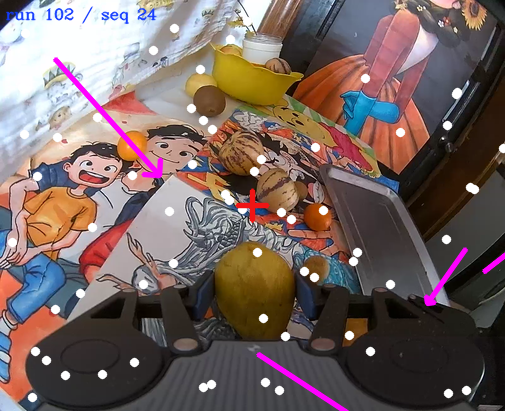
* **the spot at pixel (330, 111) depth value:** 32 inches
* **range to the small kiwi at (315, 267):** 8 inches
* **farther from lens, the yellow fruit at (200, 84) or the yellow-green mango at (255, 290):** the yellow fruit
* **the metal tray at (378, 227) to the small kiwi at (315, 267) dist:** 8 inches
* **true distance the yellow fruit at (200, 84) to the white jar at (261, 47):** 6 inches
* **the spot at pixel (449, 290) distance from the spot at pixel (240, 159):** 32 inches
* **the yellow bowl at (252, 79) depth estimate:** 16 inches
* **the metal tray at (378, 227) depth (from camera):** 13 inches
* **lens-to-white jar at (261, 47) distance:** 15 inches
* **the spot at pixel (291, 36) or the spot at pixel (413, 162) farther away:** the spot at pixel (413, 162)
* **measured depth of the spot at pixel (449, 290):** 22 inches
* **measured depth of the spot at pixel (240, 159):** 10 inches
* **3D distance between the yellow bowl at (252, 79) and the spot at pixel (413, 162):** 34 inches
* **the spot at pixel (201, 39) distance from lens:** 13 inches
